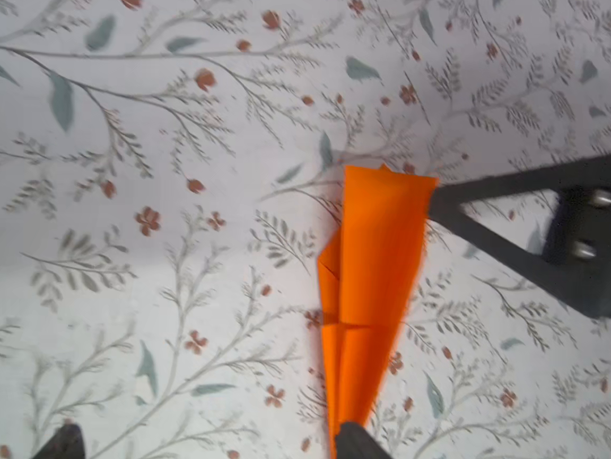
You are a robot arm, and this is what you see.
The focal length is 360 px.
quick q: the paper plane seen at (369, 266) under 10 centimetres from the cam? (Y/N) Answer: N.
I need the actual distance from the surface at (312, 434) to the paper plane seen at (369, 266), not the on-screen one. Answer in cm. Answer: Around 11.2 centimetres.
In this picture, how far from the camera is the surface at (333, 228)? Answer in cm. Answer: Around 27.6 centimetres.
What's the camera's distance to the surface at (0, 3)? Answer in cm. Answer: Around 19.1 centimetres.
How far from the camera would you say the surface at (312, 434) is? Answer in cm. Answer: Around 24.2 centimetres.
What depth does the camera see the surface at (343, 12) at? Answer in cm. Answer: Around 31.5 centimetres.
